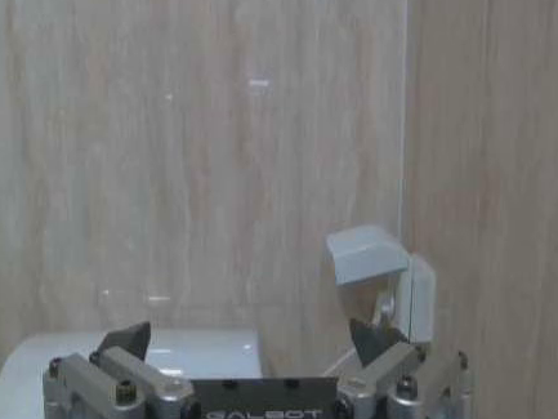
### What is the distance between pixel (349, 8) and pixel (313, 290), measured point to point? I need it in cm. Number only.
39.8

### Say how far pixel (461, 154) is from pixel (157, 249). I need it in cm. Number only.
53.1

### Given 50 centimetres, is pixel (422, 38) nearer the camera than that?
no

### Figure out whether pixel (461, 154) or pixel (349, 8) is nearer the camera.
pixel (461, 154)

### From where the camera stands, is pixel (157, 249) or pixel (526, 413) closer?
pixel (526, 413)

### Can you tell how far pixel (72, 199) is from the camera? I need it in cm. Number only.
76.4

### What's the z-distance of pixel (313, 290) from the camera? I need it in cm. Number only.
82.6

